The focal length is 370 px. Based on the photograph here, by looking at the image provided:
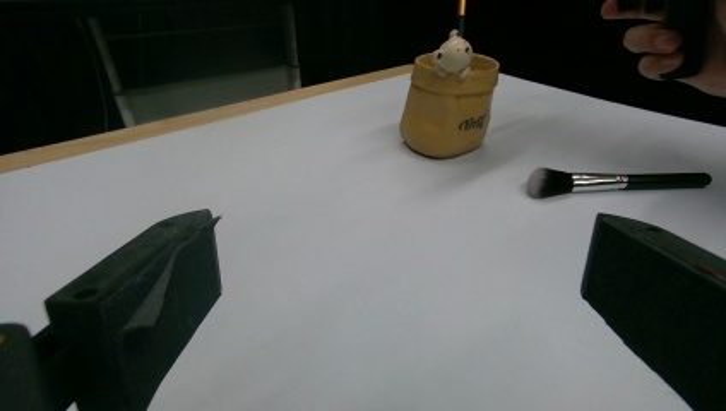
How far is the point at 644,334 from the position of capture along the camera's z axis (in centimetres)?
7.5

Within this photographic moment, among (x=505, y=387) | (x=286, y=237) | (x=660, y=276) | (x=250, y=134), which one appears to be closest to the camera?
(x=660, y=276)

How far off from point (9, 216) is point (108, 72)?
136.8 centimetres

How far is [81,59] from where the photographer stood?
1308mm

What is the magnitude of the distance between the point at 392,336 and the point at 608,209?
20.6cm

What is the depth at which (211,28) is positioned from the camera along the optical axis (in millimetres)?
1525

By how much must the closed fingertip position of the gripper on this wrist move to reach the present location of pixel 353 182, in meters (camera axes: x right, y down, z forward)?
(-0.018, -0.027, 0.198)

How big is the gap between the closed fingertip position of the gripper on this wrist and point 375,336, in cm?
9.5

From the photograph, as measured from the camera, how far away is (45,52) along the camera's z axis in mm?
1268

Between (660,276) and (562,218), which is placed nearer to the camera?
(660,276)

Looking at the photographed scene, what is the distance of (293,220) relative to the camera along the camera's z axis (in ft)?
0.878

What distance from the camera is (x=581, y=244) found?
0.249 m

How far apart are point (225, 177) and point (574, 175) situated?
11.29 inches

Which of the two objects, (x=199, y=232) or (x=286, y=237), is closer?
(x=199, y=232)

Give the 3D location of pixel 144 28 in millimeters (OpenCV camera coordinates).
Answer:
(-824, -670, 1389)

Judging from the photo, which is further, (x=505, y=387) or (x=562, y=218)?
(x=562, y=218)

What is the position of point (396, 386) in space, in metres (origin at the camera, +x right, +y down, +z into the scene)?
(0.015, 0.081, 0.167)

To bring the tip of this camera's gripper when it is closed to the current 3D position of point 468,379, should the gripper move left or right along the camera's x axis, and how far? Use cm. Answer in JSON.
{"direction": "right", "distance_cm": 3.8}

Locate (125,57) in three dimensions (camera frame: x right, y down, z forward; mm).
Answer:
(-892, -559, 1384)

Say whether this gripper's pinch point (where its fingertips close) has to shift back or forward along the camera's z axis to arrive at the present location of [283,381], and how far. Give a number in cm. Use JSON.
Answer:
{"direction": "forward", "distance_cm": 5.5}

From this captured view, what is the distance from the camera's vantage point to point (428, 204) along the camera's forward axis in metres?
0.285

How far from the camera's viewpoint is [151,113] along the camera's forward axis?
152.5 cm

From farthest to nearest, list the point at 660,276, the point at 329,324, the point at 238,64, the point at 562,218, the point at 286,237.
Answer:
the point at 238,64
the point at 562,218
the point at 286,237
the point at 329,324
the point at 660,276

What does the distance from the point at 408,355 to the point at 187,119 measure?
422 mm

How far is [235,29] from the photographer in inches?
62.21

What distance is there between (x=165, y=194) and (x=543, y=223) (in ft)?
0.948

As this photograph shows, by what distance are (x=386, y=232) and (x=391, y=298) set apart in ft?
0.197
